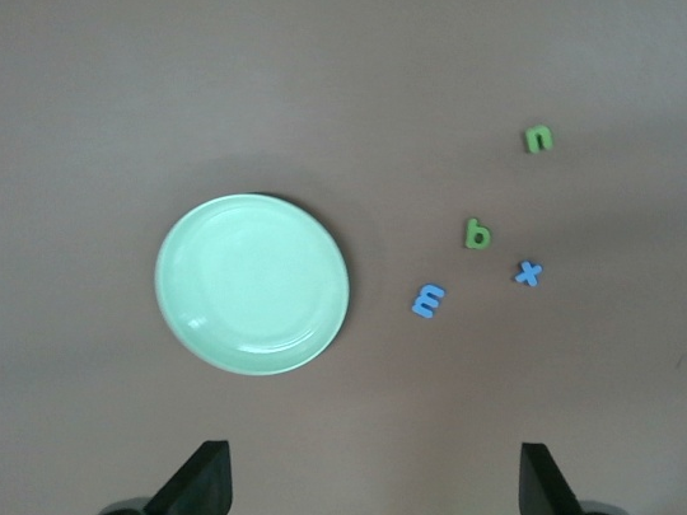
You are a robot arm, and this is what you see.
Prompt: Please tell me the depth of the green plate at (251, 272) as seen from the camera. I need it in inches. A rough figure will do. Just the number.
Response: 21

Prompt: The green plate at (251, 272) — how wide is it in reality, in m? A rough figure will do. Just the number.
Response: 0.20

